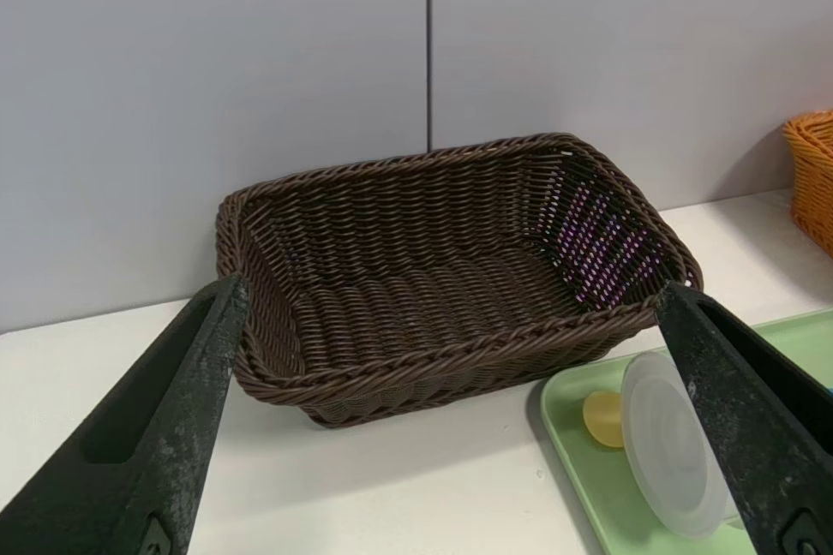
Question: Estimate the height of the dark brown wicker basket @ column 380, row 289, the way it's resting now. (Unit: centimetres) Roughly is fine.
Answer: 11

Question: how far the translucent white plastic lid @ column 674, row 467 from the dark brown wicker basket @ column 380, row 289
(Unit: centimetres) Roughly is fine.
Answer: 26

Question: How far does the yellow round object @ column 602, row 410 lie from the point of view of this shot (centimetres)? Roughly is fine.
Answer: 37

